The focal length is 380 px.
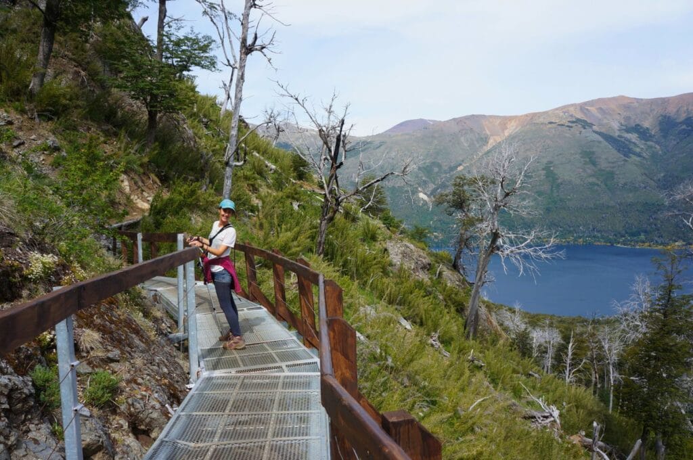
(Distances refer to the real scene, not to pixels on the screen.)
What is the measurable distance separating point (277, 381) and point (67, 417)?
2.25m

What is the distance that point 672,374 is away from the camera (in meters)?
21.1

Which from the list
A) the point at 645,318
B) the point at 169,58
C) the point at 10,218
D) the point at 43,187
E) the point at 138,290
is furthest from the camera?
the point at 645,318

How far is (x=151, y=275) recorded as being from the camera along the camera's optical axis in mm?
2680

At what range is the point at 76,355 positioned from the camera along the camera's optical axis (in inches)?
127

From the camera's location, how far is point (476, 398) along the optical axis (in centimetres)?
780

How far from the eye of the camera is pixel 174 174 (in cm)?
1281

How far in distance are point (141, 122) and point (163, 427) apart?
12837 mm

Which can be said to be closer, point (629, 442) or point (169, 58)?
point (169, 58)

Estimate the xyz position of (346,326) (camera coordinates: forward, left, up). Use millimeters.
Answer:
(2285, -2, -574)

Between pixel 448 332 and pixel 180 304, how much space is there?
1095cm

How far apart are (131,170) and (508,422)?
11414 mm

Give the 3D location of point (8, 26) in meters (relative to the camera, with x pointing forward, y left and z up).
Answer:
(11.84, 10.42, 6.29)

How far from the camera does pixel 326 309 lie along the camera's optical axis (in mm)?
3365

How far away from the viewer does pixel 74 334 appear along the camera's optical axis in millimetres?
3209

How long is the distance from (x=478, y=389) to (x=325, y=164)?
8829 mm

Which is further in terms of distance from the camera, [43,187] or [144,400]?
[43,187]

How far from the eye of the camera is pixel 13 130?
8539 millimetres

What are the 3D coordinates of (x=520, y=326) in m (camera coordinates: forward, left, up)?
(49.75, -22.48, -12.49)

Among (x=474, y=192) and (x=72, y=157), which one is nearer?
(x=72, y=157)

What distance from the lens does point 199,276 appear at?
987 centimetres

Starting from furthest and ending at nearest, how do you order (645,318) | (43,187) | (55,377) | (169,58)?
(645,318)
(169,58)
(43,187)
(55,377)

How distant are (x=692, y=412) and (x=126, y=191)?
35.3m
